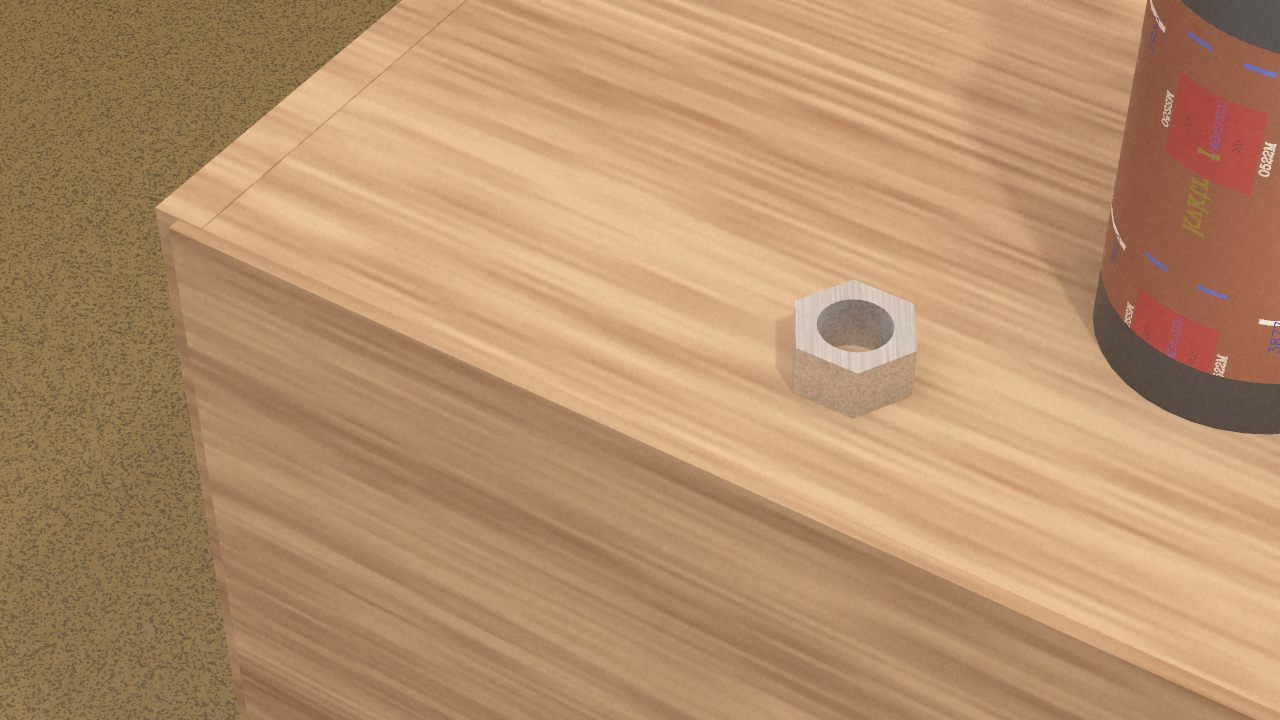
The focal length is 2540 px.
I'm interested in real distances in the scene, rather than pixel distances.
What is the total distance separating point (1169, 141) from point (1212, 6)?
35 millimetres

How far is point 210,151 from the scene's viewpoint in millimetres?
1428

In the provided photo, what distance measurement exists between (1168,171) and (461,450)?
17.1 cm

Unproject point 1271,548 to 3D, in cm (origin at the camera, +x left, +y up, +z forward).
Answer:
(-12.8, -3.8, 51.5)

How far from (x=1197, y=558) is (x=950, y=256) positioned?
101 millimetres

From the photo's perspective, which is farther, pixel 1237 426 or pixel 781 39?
pixel 781 39

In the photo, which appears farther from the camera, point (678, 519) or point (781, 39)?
point (781, 39)

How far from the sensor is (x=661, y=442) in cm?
53.5

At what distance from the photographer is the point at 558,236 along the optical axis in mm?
583

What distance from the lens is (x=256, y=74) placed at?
1479mm

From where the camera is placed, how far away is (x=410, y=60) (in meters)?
0.63

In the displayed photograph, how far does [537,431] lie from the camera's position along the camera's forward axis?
55.4 centimetres

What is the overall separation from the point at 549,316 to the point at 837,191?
80 millimetres

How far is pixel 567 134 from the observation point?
61.0cm

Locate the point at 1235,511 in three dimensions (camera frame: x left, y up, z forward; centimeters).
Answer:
(-12.3, -3.1, 52.2)

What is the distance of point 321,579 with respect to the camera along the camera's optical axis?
642mm

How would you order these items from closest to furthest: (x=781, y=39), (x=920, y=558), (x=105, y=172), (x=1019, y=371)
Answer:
1. (x=920, y=558)
2. (x=1019, y=371)
3. (x=781, y=39)
4. (x=105, y=172)
